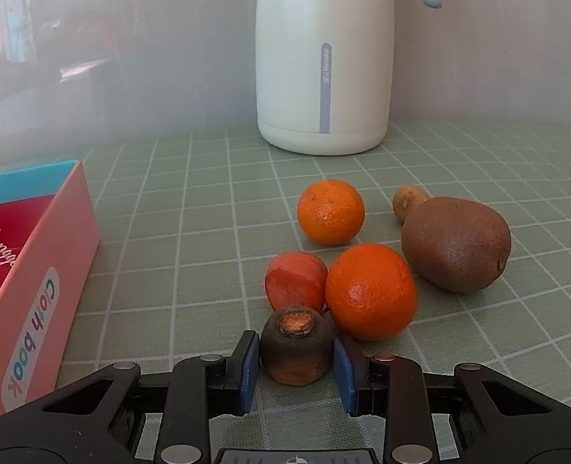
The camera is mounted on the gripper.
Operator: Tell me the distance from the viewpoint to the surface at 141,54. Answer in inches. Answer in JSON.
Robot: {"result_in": 14.7}
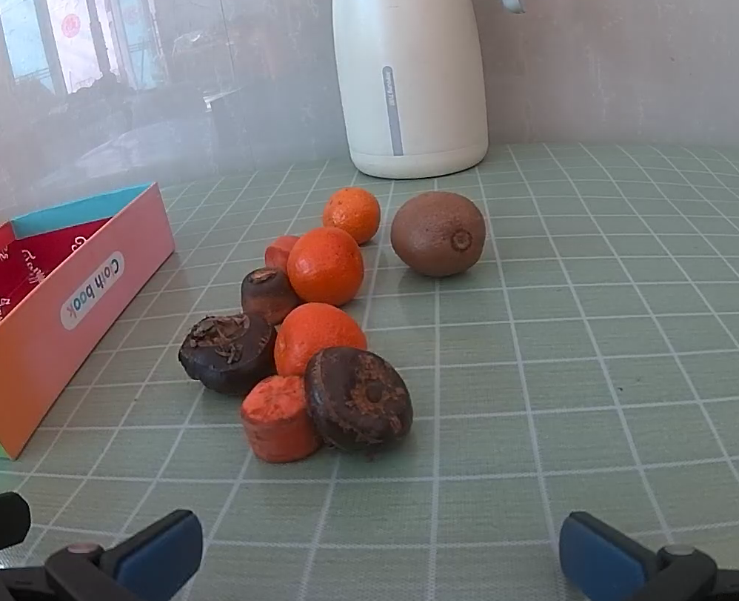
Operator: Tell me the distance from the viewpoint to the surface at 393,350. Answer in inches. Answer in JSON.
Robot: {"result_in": 9.9}
